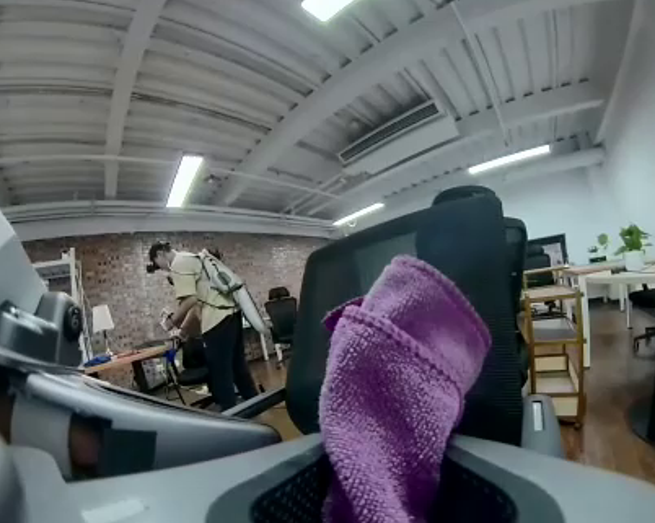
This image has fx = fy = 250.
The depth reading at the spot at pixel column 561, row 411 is 685 millimetres.
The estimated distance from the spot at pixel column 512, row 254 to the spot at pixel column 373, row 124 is 2890 millimetres.
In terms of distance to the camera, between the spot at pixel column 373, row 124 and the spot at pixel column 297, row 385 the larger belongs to the spot at pixel column 373, row 124.
